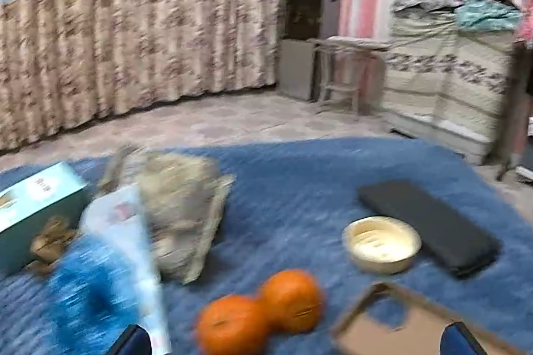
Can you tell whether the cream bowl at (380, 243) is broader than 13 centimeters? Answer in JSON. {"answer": false}
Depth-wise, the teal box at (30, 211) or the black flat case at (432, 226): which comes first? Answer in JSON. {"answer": "teal box"}
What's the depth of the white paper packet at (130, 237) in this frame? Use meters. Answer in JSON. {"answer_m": 0.249}
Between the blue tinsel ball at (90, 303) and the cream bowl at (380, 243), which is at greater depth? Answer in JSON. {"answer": "cream bowl"}
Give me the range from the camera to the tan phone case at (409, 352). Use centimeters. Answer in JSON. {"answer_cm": 21.9}
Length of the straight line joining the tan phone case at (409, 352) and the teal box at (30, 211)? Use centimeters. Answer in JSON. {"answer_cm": 31.9}
